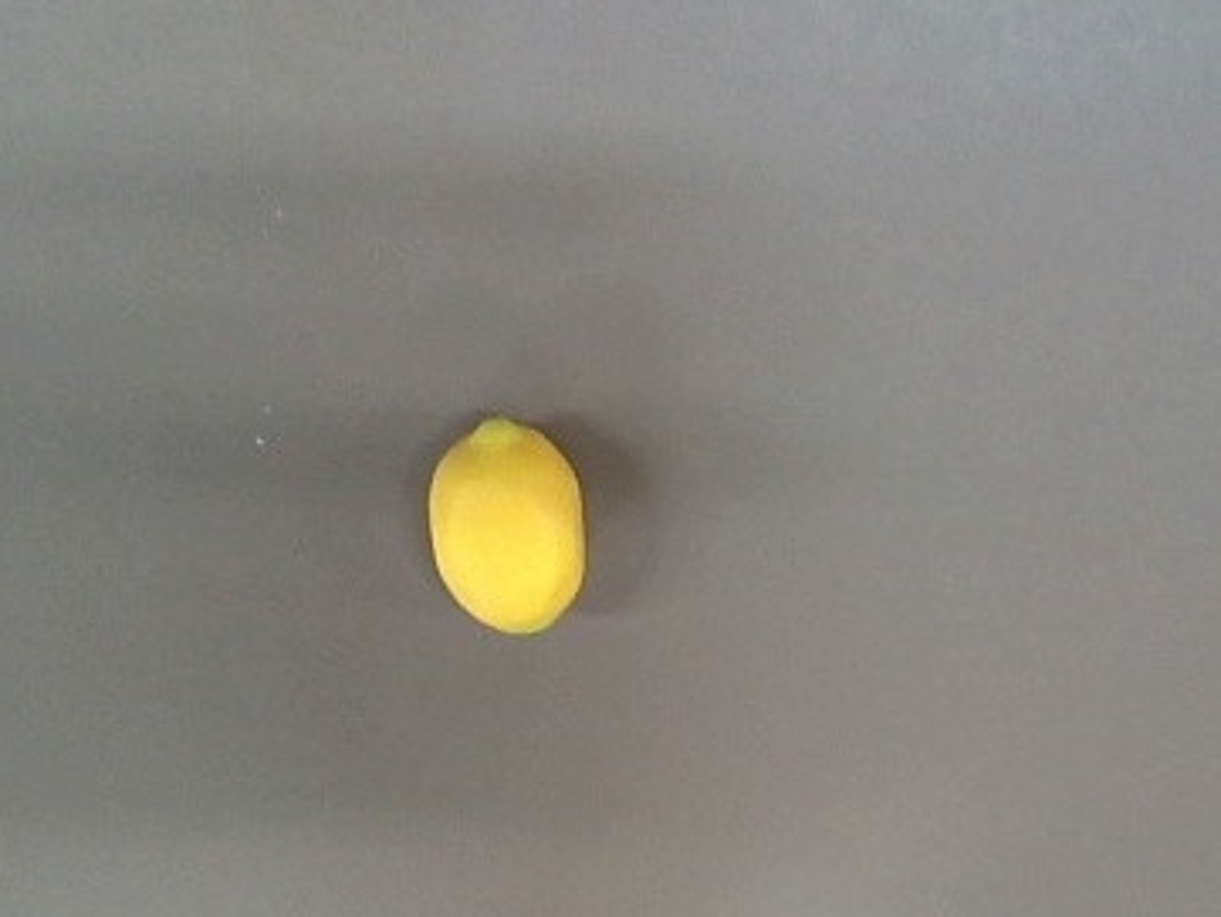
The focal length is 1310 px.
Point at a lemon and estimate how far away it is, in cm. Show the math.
Pixel: (505, 502)
Endpoints: (507, 421), (507, 631)
Apparent size = 631 - 421 = 210 px
True size: about 8.6 cm
Depth = focal length * true size / apparent size = 1310 * 8.6 / 210 = 53.6 cm
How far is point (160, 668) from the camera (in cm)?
59.5
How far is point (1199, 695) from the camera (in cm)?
60.4
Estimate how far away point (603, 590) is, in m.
0.586
